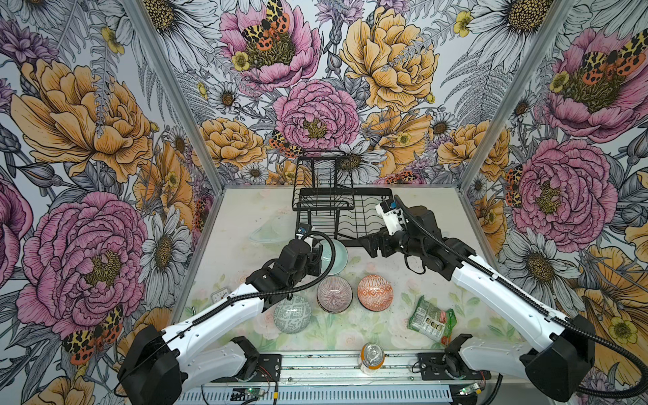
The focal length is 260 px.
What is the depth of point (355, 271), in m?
0.956
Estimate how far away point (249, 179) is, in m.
1.254
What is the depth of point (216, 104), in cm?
96.4
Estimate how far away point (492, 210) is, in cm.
106.9
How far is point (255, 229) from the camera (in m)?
1.084
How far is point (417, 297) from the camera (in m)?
0.896
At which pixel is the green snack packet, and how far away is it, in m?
(438, 324), 0.801 m
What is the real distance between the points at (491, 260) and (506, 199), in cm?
24.9
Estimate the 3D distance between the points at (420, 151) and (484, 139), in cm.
25.3
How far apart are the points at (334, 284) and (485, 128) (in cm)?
87.3
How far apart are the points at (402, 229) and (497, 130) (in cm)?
66.7
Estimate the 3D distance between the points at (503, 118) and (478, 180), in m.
0.290
